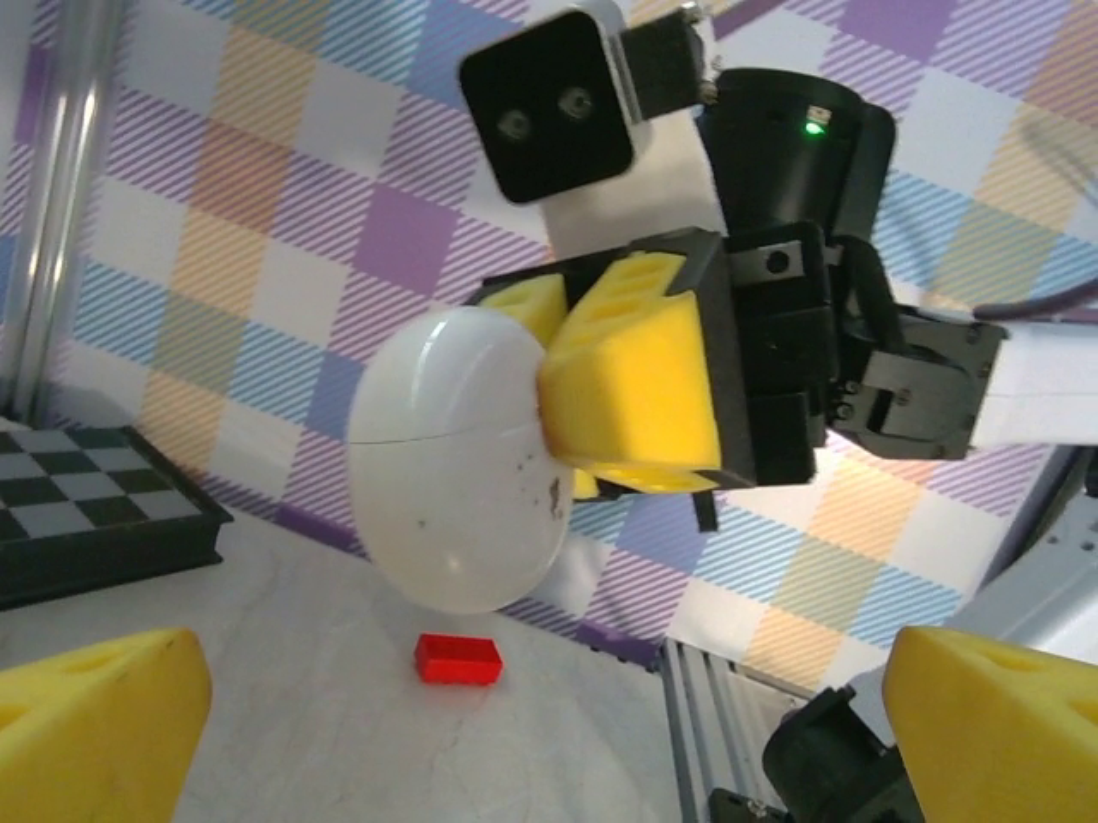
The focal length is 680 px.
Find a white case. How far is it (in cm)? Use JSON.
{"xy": [460, 460], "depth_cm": 9.4}
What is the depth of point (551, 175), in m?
0.181
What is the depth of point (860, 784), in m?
0.348
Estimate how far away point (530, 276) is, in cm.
19.1
